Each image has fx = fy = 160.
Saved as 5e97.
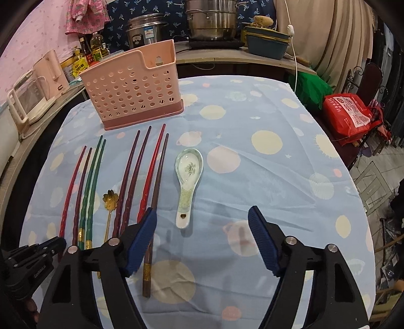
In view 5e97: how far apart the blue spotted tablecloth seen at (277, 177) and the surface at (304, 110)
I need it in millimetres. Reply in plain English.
238 mm
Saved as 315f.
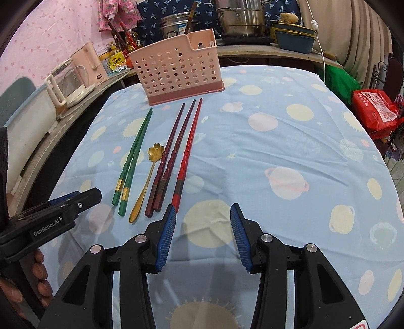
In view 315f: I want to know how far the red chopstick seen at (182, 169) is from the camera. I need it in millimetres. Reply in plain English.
Around 194 mm.
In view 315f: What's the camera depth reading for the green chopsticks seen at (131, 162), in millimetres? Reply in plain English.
Its depth is about 228 mm.
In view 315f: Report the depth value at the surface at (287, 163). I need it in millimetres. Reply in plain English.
It's roughly 169 mm from the lens.
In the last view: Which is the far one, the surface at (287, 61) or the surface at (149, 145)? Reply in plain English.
The surface at (287, 61) is the more distant one.
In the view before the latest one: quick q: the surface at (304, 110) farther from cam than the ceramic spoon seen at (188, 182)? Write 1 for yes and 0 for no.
1
